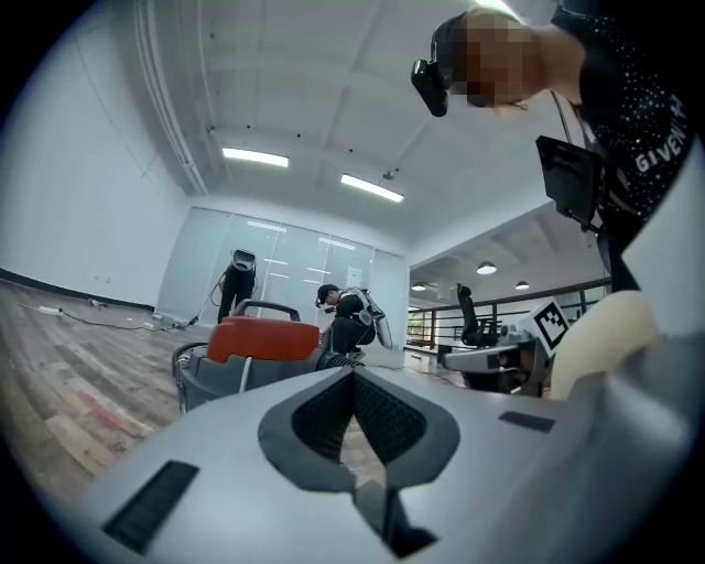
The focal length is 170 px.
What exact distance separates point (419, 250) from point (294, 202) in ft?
11.333

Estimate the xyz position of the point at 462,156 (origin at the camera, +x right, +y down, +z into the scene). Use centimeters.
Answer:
(232.5, -267.9, 264.9)

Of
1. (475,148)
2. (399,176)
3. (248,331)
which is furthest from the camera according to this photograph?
(399,176)

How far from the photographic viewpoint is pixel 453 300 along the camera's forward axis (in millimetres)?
6754

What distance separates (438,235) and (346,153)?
2.824 m

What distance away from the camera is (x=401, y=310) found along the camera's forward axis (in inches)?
165.63

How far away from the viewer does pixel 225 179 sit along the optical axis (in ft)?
10.336

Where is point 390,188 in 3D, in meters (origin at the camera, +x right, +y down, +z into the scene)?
(0.959, -2.381, 3.827)

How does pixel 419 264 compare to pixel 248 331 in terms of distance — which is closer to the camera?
pixel 248 331

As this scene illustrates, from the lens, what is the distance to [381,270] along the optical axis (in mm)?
4200

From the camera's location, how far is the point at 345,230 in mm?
4033

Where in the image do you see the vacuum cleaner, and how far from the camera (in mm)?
[264,339], 235 mm

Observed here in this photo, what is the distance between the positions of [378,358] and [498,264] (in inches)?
220.47

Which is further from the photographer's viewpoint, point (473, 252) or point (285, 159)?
point (473, 252)

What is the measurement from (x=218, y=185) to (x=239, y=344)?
4917 millimetres

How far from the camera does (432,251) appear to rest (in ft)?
12.481

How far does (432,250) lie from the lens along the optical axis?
380.8 centimetres

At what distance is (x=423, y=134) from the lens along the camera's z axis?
2.433 metres
